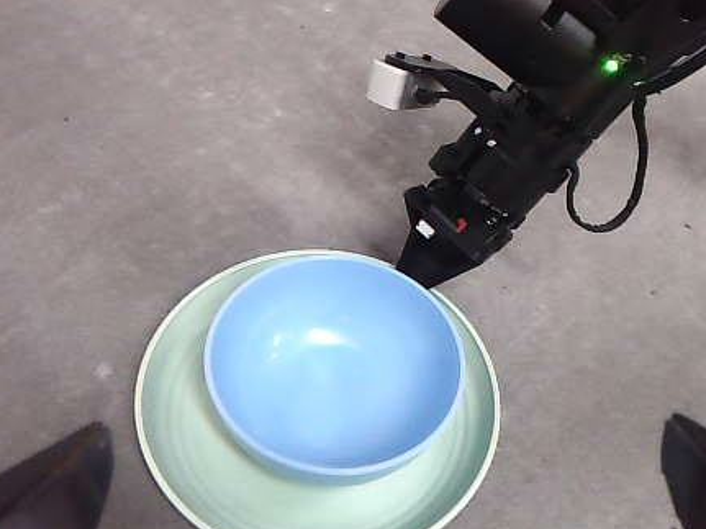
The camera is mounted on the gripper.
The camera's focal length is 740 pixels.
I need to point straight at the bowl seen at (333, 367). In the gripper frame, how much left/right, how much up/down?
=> 1.4 inches left, 5.7 inches down
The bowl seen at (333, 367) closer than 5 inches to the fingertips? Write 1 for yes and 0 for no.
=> 0
